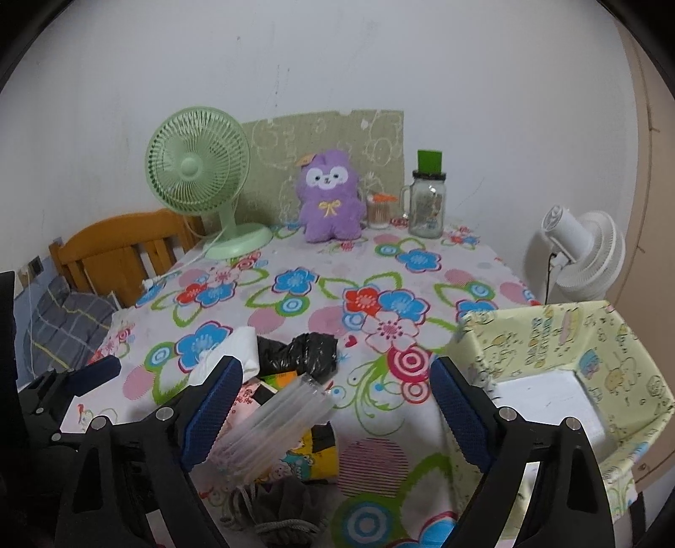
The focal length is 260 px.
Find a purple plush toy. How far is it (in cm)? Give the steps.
Position in the image: (331, 210)
Endpoints: (299, 199), (356, 193)
Span in pixels = sqrt((356 - 299)^2 + (199 - 193)^2) = 57 px
Physical span ≈ 12.2 cm
Depth = focal length * physical span / span in pixels = 260 * 12.2 / 57 = 55.6 cm
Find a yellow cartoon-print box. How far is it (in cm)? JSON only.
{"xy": [542, 349], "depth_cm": 17.9}
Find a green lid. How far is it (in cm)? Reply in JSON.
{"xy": [430, 160], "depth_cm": 44.6}
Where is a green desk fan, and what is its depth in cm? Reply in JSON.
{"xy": [198, 157], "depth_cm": 36.2}
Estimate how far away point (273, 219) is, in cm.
66.4
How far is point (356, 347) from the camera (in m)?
0.288
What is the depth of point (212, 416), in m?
0.079
